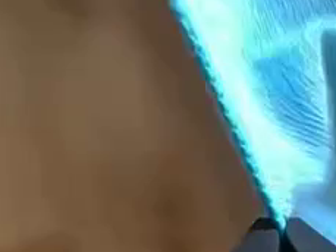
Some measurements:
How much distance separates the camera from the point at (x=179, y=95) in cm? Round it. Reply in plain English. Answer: About 22 cm from the camera.
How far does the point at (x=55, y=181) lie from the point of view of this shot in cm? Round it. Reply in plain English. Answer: 21 cm or so.
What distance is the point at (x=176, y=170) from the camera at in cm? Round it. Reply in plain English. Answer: Maybe 21 cm.
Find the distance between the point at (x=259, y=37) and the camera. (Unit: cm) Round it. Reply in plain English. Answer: About 21 cm.
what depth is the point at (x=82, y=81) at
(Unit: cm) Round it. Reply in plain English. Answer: Its depth is about 22 cm.
